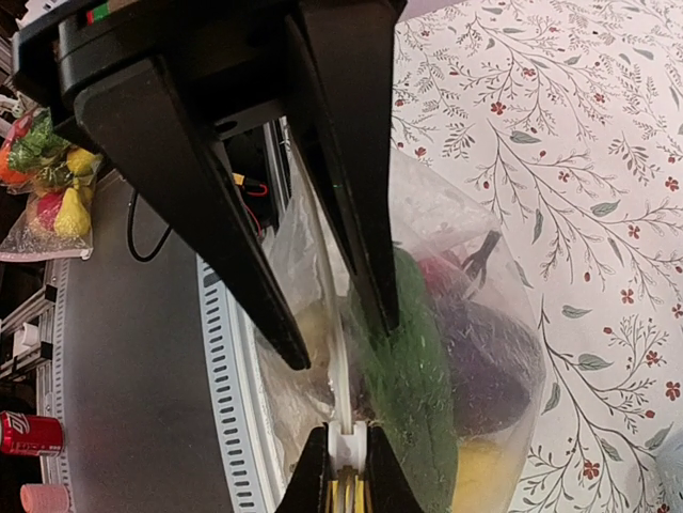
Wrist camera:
1. Camera-to-spot at (256, 368) range, in cm? Spell it out.
thirty-four centimetres
2. Camera-to-spot at (253, 435) range, in cm? Spell it out.
thirty-one centimetres
3. Camera-to-spot at (45, 273) range, in cm? Spell it out.
fifty-nine centimetres
